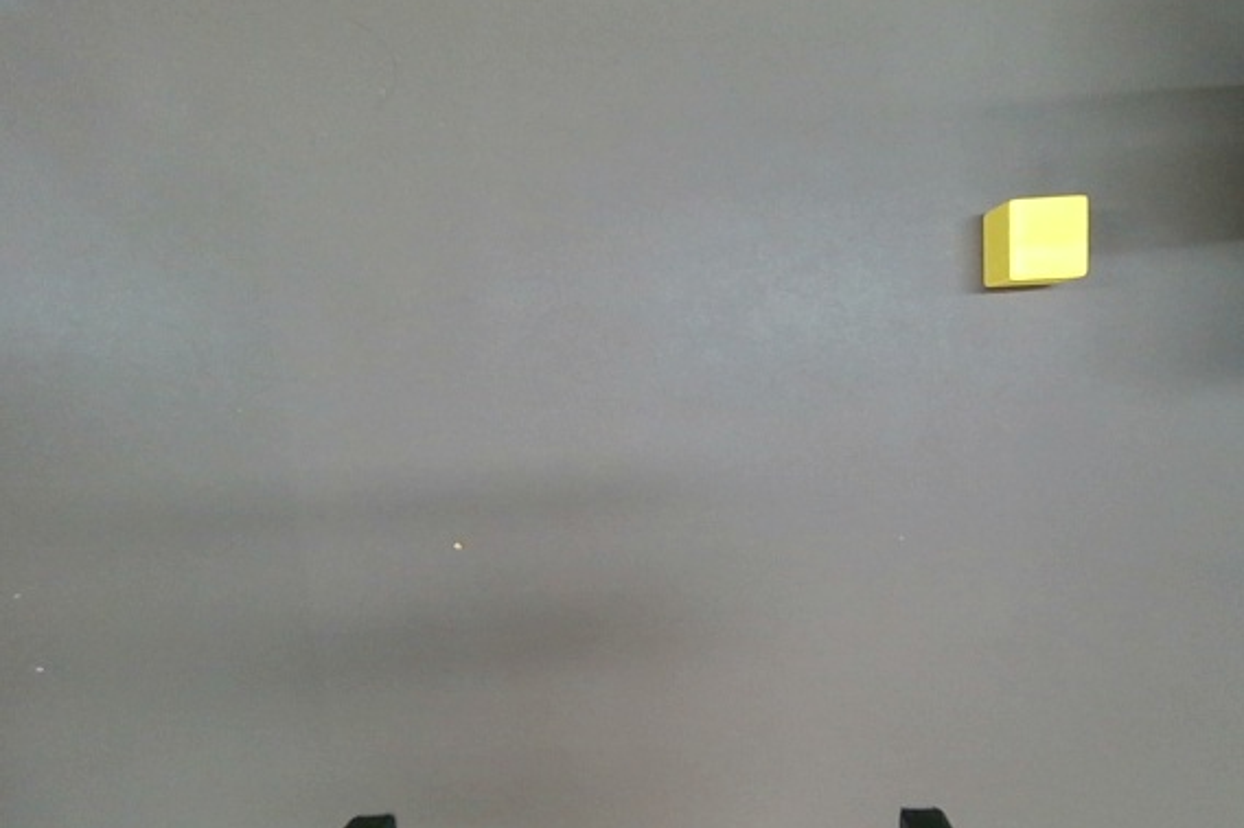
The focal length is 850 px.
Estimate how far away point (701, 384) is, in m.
0.579
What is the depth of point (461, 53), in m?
0.543
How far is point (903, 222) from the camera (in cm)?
56.6
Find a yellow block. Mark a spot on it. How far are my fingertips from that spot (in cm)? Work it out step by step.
Where the fingertips would meet: pixel (650, 826), depth ~ 16.4 cm
Yellow block: pixel (1034, 235), depth ~ 52.6 cm
Forward = object depth - fingertip depth = 52.6 - 16.4 = 36.2 cm
Right of the fingertips ~ 21.6 cm
Down from the fingertips ~ -23.6 cm
Total distance = sqrt(forward**2 + right**2 + down**2) = sqrt(36.2**2 + 21.6**2 + (-23.6)**2) = 48.3 cm
